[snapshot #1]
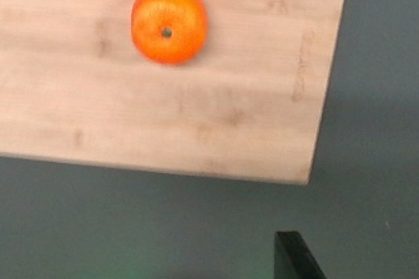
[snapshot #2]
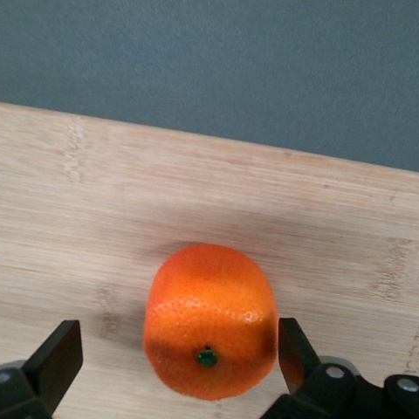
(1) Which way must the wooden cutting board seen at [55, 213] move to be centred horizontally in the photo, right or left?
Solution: right
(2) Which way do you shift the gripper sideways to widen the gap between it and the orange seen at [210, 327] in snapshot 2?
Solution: left
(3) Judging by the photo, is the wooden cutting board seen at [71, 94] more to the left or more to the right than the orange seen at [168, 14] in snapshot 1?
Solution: left
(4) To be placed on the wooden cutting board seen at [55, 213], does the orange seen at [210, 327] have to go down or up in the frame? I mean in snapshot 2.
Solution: up
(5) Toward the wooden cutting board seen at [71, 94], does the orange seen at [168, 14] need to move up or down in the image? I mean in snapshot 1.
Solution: down
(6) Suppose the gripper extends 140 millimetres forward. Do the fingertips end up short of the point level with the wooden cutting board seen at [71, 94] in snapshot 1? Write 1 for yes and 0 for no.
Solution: 1
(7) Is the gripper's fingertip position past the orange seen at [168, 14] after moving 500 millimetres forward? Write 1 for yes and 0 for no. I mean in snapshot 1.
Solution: 1
